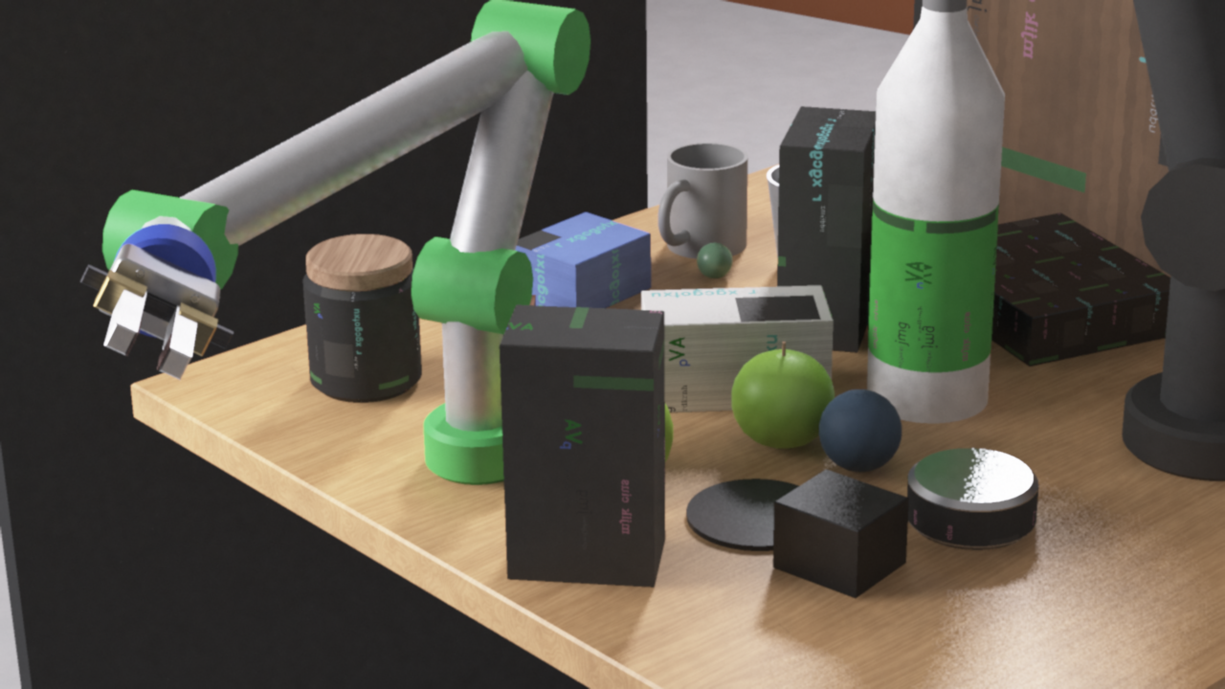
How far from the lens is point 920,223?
170.3 centimetres

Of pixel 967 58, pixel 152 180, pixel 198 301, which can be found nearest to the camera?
pixel 198 301

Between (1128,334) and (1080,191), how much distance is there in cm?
39.7

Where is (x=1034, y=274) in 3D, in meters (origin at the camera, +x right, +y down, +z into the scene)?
(0.326, -0.054, 1.907)

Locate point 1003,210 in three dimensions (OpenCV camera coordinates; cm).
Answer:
(36.9, -12.7, 232.5)

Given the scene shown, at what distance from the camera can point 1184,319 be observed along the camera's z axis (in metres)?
1.665

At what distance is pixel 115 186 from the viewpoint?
202.4 cm

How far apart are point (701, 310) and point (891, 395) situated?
14.9 cm

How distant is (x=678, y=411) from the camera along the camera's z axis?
178.3 centimetres

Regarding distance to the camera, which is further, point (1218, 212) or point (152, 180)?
point (152, 180)

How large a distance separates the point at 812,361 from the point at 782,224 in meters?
0.167

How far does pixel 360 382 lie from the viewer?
1.792m

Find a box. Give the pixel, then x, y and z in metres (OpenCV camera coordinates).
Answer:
[840,533], at (0.141, 0.117, 1.528)

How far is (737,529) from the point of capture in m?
1.614

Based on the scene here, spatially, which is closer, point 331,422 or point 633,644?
point 633,644

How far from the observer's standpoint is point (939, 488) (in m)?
1.597

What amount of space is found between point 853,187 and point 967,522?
1.100 feet

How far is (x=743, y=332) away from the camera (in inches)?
69.27
